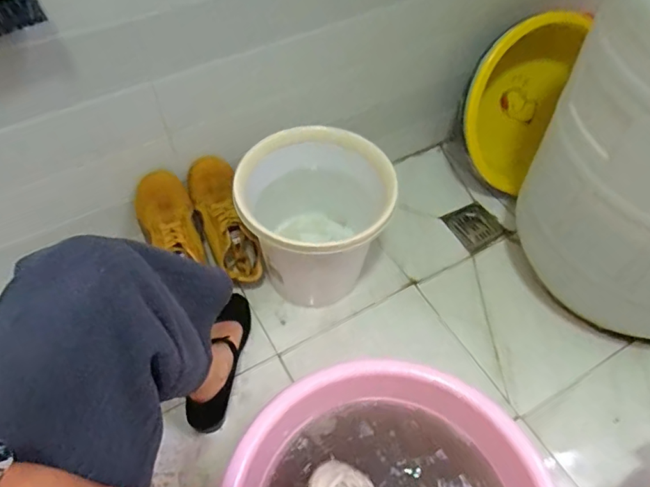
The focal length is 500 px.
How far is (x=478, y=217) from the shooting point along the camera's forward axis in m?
1.087

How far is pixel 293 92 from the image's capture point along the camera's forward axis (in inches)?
33.87

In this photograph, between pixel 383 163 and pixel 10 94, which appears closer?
pixel 10 94

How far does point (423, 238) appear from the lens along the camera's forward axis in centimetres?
102.8

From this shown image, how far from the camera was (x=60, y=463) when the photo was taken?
410 millimetres

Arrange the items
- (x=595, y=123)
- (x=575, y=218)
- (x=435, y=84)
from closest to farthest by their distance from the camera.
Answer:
(x=595, y=123), (x=575, y=218), (x=435, y=84)

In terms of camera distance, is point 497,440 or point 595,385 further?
point 595,385

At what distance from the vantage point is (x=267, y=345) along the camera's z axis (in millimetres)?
887

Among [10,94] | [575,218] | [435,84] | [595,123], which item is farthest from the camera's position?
[435,84]

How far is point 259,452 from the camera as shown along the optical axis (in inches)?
26.25

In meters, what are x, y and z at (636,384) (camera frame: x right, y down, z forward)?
(0.527, 0.239, 0.858)

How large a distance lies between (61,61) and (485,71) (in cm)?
70.2

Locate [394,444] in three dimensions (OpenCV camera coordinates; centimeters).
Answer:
(10.1, 29.3, 73.3)

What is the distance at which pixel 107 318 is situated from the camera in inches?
16.24

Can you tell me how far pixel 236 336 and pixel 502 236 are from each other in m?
0.586

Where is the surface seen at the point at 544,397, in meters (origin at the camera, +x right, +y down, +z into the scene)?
(0.367, 0.258, 0.843)

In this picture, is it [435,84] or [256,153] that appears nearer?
[256,153]

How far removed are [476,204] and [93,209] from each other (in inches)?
30.19

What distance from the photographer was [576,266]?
0.819 metres

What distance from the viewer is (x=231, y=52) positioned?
2.422 ft

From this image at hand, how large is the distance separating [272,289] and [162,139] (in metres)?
0.334

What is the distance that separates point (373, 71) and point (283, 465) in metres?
0.683

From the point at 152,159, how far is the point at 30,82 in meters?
0.219
